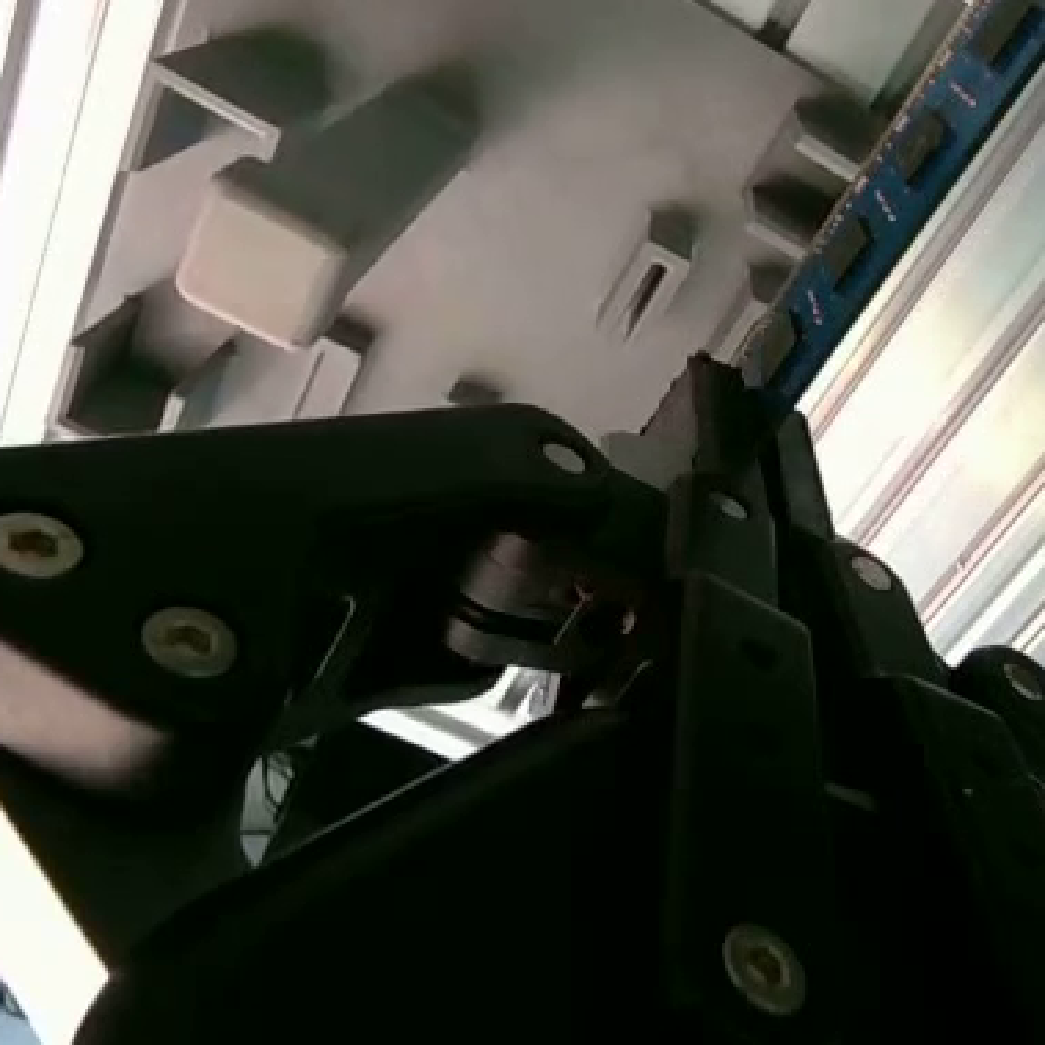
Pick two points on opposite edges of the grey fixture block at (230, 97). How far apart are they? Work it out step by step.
Real span ≈ 5.4 cm
Opposite edges: (145, 104), (329, 89)
Apparent span = sqrt((329 - 145)^2 + (104 - 89)^2) = 185 px
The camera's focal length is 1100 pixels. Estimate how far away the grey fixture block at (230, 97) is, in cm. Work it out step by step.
Distance from the camera = focal length * real span / apparent span = 1100 * 5.4 / 185 = 32.1 cm
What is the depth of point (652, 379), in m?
0.367
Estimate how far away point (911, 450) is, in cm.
38.1
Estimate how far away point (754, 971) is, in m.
0.066
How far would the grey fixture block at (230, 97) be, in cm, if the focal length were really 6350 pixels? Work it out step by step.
Distance from the camera = focal length * real span / apparent span = 6350 * 5.4 / 185 = 185.4 cm
